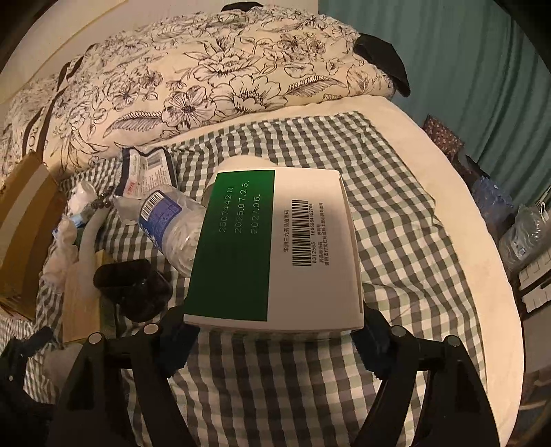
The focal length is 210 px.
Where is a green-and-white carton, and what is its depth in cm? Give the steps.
Position in the image: (275, 248)
Opposite edges: (198, 241), (357, 252)
Span in pixels = √((357 - 198)² + (252 - 241)²) = 159 px
Actual span ≈ 7.2 cm
Depth = focal length × actual span / span in pixels = 210 × 7.2 / 159 = 9.5 cm
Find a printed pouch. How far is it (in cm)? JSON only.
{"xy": [148, 169], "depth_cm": 24.4}
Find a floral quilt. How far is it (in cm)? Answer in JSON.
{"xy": [206, 75], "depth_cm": 30.3}
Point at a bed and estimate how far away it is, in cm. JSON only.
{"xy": [395, 240], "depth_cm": 18.1}
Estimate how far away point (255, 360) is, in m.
0.141
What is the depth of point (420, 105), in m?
1.051
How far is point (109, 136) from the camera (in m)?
0.288
